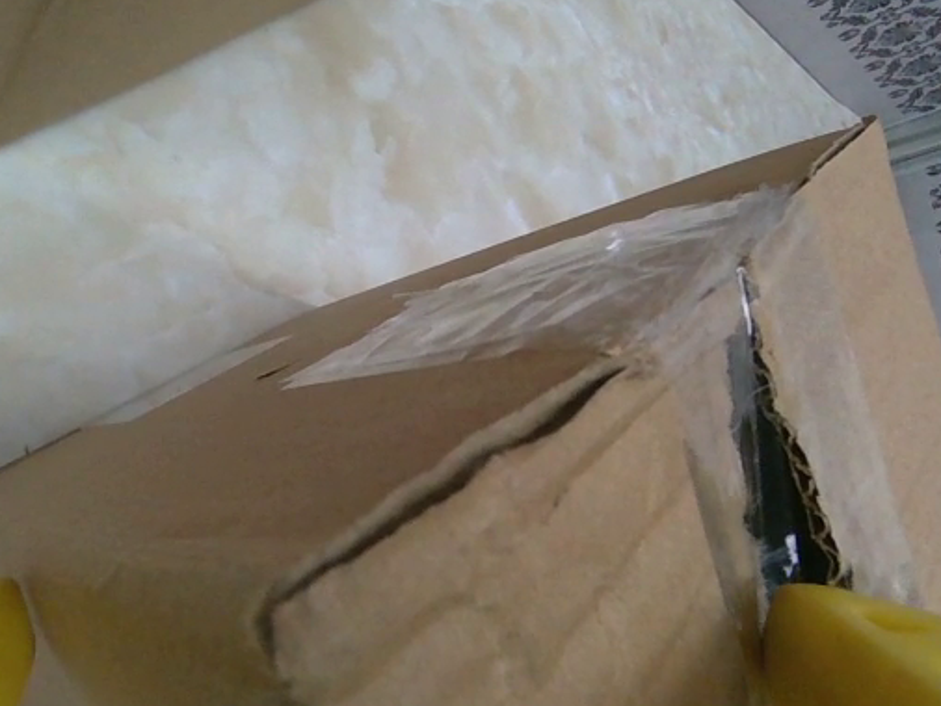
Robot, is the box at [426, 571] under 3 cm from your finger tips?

no

